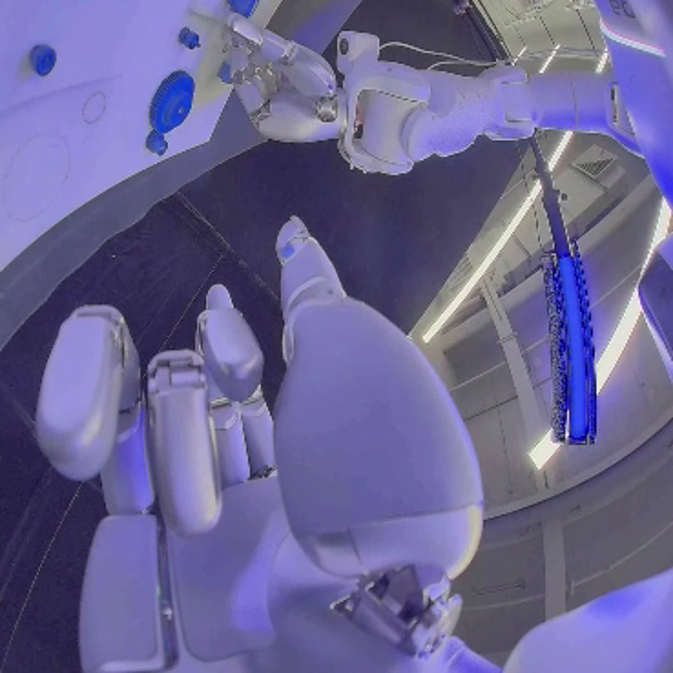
**Depth of the spot at pixel (489, 292) from the viewer? Use millimetres. Answer in JSON.**
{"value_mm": 2484}

**Please report the distance between the lens and the spot at pixel (349, 234). Use millimetres. Answer in JSON.**
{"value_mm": 1130}

**Depth of the spot at pixel (424, 239) from the viewer? Use millimetres. Answer in JSON.**
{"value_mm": 1232}

